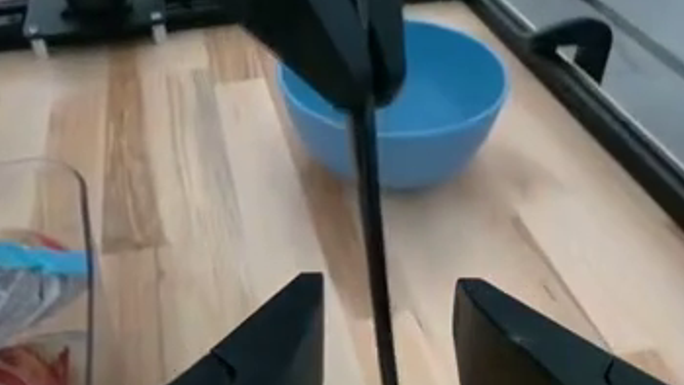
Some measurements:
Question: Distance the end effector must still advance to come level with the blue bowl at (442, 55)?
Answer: 0.372 m

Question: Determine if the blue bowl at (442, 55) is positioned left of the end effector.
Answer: no

